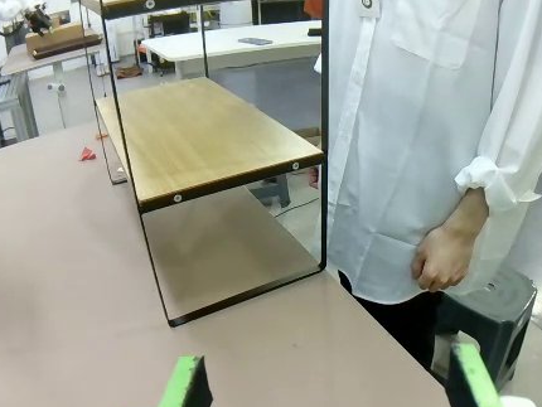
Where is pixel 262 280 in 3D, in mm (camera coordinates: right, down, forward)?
(-11, 95, 557)

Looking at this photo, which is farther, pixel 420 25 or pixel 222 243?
pixel 222 243

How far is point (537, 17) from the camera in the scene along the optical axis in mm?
409

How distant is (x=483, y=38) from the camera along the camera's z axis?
1.544 feet

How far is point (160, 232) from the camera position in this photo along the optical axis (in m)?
0.66

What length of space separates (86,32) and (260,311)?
245.6cm

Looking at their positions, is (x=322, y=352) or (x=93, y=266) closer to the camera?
(x=322, y=352)

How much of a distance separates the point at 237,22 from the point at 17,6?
3665 millimetres

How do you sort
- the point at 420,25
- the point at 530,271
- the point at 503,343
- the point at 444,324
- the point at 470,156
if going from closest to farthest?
the point at 420,25, the point at 470,156, the point at 503,343, the point at 444,324, the point at 530,271

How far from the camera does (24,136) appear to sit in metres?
2.25

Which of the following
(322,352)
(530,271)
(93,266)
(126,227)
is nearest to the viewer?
(322,352)

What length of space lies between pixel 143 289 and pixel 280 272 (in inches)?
6.93

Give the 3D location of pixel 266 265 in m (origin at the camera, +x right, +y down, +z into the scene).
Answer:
(-0.006, 0.080, 0.584)

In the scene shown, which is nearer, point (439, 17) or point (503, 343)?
point (439, 17)

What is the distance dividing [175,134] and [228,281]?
19.5 cm

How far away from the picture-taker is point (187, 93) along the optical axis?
70.7 cm

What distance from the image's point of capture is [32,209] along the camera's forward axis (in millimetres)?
748

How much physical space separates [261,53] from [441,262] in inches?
60.36

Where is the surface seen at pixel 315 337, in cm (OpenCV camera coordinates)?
(4.7, 14.3, 47.1)

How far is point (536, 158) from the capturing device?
477mm

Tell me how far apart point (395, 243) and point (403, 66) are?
0.26m

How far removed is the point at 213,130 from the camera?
562 millimetres

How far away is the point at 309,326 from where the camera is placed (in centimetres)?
48.4
